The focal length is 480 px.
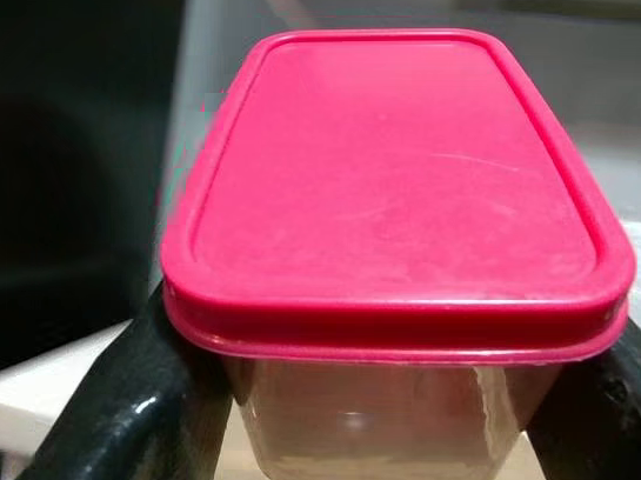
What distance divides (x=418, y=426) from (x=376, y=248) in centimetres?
3.5

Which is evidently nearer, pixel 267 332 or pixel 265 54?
pixel 267 332

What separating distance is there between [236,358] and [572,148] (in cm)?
5.8

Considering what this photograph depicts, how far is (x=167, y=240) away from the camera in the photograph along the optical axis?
63mm

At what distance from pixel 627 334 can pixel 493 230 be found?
23 mm

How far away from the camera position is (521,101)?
8.2 centimetres

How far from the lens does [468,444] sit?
82 mm

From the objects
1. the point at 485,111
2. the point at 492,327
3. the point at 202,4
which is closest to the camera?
the point at 492,327

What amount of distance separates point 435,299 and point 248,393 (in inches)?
1.29

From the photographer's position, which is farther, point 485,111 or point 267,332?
point 485,111

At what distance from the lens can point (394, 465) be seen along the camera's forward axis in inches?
3.56

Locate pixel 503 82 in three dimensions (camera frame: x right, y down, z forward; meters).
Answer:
(0.035, -0.030, 0.088)

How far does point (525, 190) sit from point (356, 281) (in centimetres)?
2.9

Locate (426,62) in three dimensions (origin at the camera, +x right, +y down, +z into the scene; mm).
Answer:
(22, -37, 97)

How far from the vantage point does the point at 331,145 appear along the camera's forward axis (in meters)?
0.077

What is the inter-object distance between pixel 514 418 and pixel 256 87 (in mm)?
74

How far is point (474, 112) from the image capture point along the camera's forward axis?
8.1 cm

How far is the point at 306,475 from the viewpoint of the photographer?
97 mm

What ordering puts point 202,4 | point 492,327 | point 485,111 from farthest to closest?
point 202,4
point 485,111
point 492,327

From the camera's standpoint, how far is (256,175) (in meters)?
0.072

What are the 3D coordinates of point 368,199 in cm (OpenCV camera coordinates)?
(0.7, -0.6, 6.8)

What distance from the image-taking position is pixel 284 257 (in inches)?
2.38
